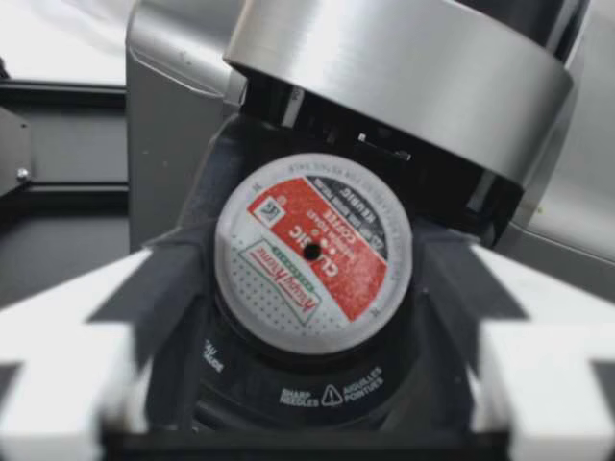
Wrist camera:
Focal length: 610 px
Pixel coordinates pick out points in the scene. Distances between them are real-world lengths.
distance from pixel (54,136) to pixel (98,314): 594 millimetres
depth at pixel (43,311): 74 millimetres
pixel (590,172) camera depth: 230 millimetres
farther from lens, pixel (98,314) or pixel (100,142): pixel (100,142)
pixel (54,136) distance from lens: 611 millimetres
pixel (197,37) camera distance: 237 millimetres
